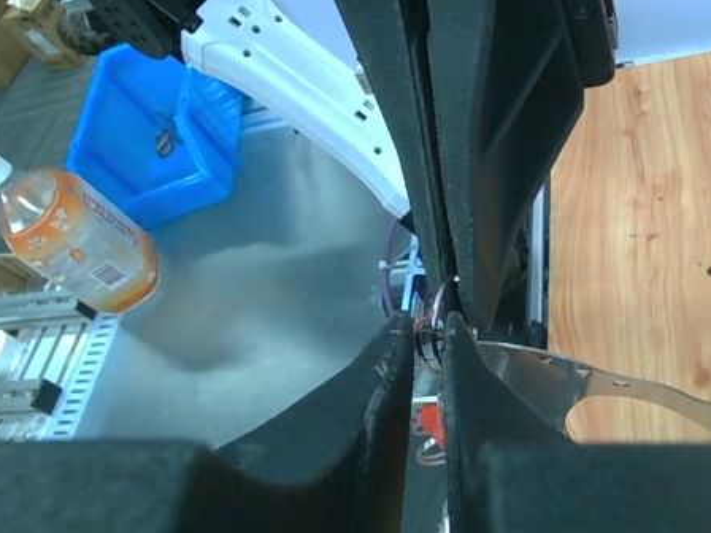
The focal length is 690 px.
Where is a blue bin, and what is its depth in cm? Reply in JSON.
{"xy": [149, 97], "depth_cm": 88.1}
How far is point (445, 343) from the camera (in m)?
0.123
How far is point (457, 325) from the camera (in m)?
0.132
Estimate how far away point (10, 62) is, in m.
3.162
